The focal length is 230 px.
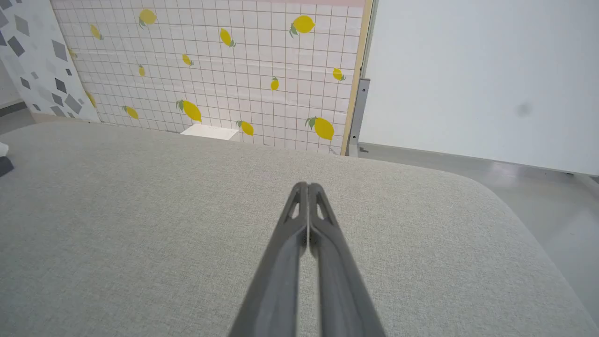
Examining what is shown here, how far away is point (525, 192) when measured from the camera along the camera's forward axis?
37.09 inches

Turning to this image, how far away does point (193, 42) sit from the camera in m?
0.819

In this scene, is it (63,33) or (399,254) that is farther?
(63,33)

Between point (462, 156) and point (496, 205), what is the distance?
74.2cm

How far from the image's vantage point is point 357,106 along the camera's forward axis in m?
0.959

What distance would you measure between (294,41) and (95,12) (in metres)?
0.782

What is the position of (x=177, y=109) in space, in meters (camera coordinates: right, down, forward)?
(-0.520, -0.253, 0.992)

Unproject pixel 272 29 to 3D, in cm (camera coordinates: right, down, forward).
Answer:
(-8.3, -44.9, 74.1)

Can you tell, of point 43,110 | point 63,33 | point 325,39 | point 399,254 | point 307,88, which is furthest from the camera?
point 43,110

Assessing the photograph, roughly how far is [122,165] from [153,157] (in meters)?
0.047

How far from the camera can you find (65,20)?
0.873 m

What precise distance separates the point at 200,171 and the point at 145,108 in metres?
0.888

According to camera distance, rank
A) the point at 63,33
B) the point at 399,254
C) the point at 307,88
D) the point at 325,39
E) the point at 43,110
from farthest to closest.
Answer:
the point at 43,110, the point at 63,33, the point at 307,88, the point at 325,39, the point at 399,254

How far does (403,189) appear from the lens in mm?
362

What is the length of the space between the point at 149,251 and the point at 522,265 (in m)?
0.433

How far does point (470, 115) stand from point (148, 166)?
3.527 ft

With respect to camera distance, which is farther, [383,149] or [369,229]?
[383,149]

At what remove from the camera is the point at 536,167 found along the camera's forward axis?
0.933m

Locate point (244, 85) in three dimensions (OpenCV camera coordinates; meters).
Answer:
(-0.202, -0.309, 0.865)

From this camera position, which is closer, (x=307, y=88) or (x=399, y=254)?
(x=399, y=254)

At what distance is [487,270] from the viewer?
25.4 cm

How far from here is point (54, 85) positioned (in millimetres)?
1065

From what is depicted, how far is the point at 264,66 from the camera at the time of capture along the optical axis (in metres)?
0.811
